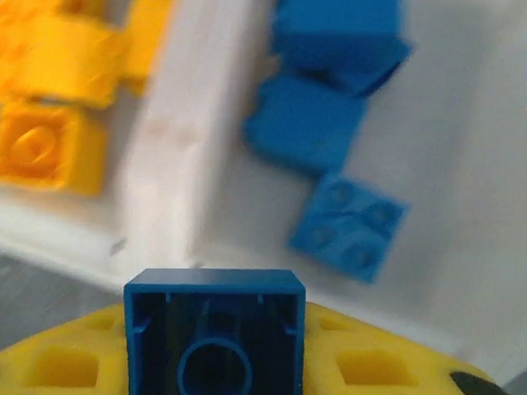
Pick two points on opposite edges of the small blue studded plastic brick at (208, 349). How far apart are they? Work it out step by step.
Physical size ~ 3.0 cm
Opposite edges: (128, 349), (304, 349)
Apparent size = 304 - 128 = 176 px
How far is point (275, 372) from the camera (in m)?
0.081
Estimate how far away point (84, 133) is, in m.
0.176
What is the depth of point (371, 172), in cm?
19.4
